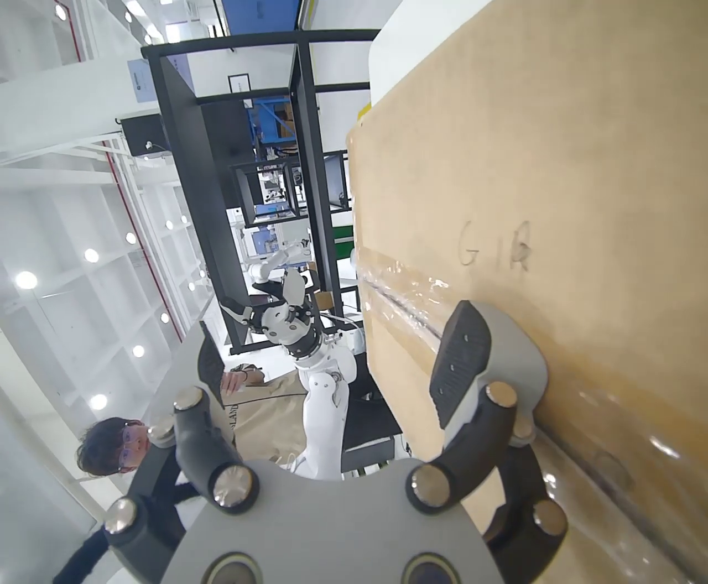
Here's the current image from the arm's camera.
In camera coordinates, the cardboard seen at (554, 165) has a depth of 6.4 centimeters.
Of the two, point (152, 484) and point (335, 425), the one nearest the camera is point (152, 484).
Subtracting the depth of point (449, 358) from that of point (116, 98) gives 252.3 centimeters.
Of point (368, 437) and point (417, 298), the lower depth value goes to point (417, 298).
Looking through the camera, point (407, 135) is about 12.5 centimeters away.
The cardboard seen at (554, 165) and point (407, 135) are 7.7 centimeters apart.
